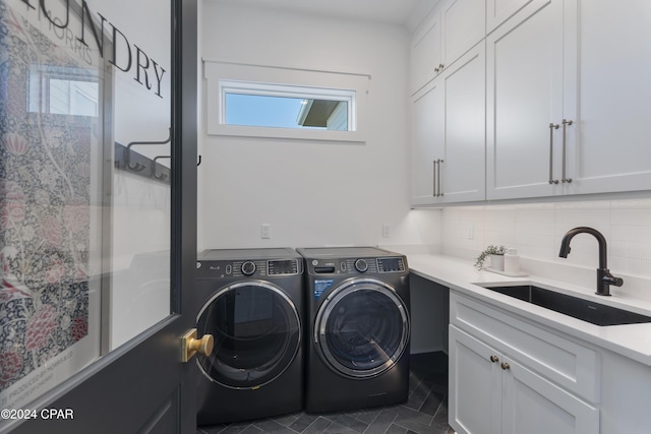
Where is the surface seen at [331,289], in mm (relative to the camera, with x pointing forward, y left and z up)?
(1841, -35, -453)

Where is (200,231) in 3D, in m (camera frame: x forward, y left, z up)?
(2.31, 0.98, -0.11)

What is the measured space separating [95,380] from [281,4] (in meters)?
2.72

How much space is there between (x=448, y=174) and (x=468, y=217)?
54 cm

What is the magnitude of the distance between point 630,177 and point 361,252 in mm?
1449

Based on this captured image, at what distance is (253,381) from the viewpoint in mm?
1768

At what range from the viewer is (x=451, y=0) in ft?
6.61

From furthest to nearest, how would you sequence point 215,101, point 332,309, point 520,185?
point 215,101, point 332,309, point 520,185

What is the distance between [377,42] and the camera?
2.60m

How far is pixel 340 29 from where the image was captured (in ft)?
8.31

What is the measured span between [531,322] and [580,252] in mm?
723

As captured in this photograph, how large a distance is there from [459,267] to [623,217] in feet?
2.91

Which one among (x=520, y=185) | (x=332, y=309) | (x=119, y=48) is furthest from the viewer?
(x=332, y=309)

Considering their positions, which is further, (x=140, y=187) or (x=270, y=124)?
(x=270, y=124)

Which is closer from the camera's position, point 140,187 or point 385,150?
point 140,187

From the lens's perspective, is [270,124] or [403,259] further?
[270,124]

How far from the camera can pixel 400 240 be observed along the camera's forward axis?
2.68 m

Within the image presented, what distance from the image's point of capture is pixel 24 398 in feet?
1.39

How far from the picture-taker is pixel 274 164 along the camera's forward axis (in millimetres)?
2445

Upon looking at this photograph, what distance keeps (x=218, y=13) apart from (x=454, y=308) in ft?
8.97

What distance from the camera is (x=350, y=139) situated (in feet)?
8.41

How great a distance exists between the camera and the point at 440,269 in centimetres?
197

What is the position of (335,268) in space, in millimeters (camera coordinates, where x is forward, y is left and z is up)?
(1889, -62, -334)
